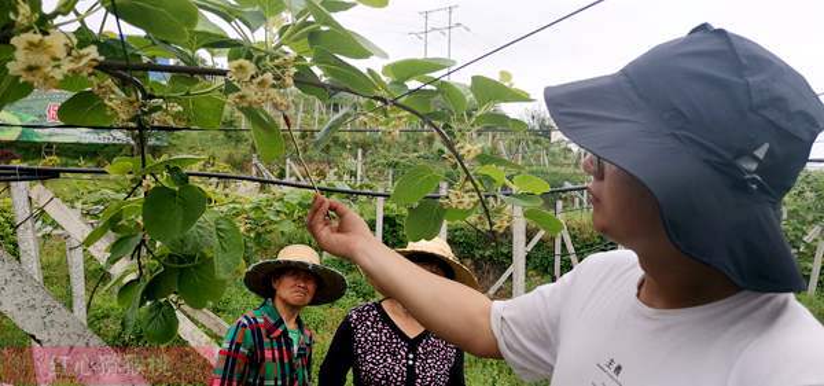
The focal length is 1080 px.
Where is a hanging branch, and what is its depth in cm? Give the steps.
Location: (328, 88)
Endpoints: (100, 63), (477, 182)
Size in the image = sqrt((477 - 100)^2 + (182 - 63)^2) = 395 px
True size: about 70.7 cm
Distance = focal length * true size / size in the image = 1080 * 70.7 / 395 = 193.3 cm
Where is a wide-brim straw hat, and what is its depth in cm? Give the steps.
Location: (298, 261)
Endpoints: (246, 269), (345, 279)
Size in the image = sqrt((345 - 246)^2 + (279 - 269)^2) = 100 px
True size: about 34.1 cm
Distance = focal length * true size / size in the image = 1080 * 34.1 / 100 = 368.3 cm
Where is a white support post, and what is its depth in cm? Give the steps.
Location: (99, 253)
Endpoints: (33, 187), (214, 352)
Size in the image = sqrt((214 - 33)^2 + (352 - 187)^2) = 245 px
True size: about 98.0 cm
Distance = focal length * true size / size in the image = 1080 * 98.0 / 245 = 432.0 cm
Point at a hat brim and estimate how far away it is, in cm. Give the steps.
Location: (679, 183)
Endpoints: (566, 84), (799, 290)
Size in the image = sqrt((799 - 566)^2 + (290 - 84)^2) = 311 px
True size: about 44.6 cm
Distance = focal length * true size / size in the image = 1080 * 44.6 / 311 = 154.9 cm
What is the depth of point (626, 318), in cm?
178.7
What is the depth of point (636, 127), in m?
1.599
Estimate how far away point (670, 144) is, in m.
1.559
